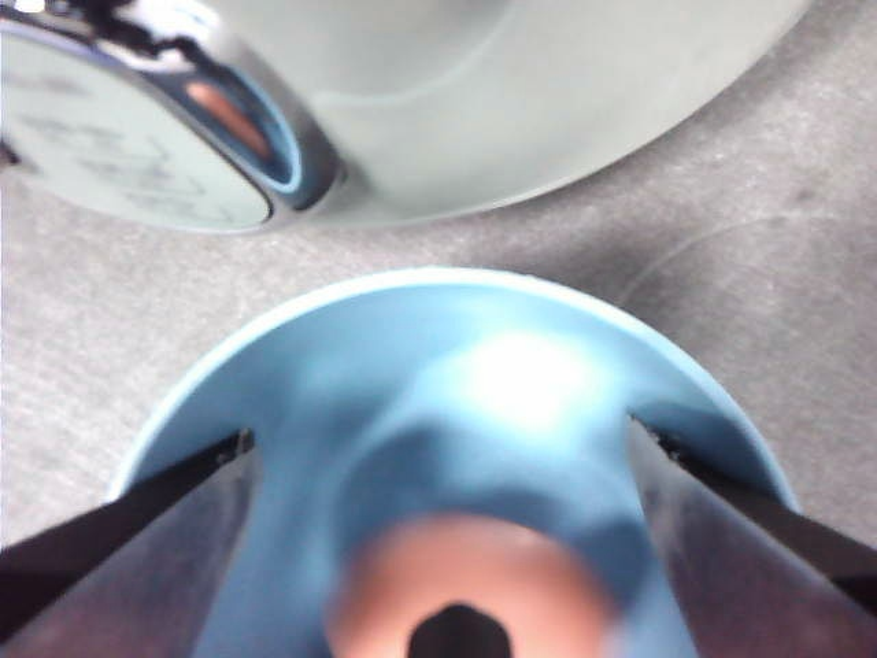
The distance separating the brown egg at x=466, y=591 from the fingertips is 2.9 cm.
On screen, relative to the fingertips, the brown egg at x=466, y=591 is lower.
